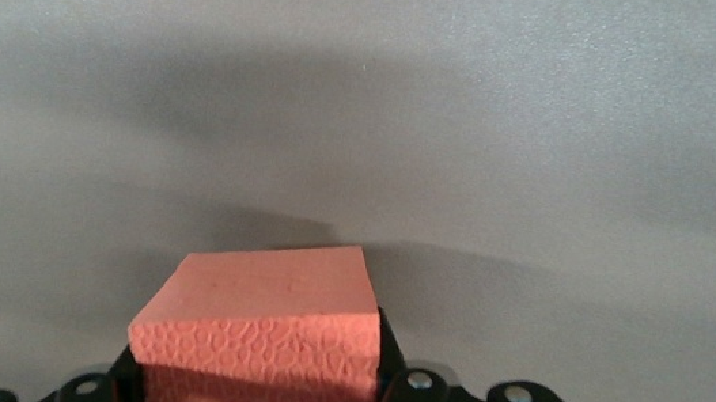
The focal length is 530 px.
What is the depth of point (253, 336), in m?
0.118
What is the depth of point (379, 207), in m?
0.202
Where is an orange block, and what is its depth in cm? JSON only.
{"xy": [256, 344], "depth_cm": 11.8}
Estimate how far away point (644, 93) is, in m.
0.180
